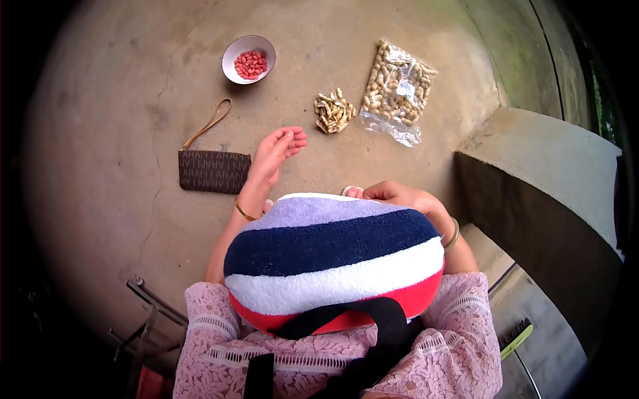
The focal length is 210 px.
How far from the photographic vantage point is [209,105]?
399 millimetres

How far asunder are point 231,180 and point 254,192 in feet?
0.58

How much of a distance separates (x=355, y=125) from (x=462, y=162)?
0.38 meters

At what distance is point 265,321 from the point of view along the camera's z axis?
14.7cm

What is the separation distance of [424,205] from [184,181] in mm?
525

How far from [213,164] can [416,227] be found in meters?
0.45

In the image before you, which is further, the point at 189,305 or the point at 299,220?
the point at 189,305

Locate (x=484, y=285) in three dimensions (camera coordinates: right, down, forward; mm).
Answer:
(274, 139, 230)

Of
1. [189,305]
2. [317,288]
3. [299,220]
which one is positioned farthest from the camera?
[189,305]

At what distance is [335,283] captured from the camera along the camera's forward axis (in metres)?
0.15

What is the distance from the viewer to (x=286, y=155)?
0.40 m

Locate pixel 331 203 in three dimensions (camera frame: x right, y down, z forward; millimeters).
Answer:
(14, 3, 218)

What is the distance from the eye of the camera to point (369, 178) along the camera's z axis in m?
0.55

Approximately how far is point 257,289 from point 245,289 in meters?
0.01

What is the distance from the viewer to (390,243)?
168 mm

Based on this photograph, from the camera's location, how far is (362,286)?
6.04 inches

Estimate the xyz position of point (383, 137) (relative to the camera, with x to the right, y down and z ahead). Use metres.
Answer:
(0.171, -0.168, 0.498)

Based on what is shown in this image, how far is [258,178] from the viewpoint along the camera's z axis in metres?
0.32

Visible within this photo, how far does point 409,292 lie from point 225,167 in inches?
17.88

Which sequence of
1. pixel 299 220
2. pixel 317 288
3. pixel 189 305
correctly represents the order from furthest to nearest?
pixel 189 305 → pixel 299 220 → pixel 317 288

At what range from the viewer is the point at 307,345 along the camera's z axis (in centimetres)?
17.3
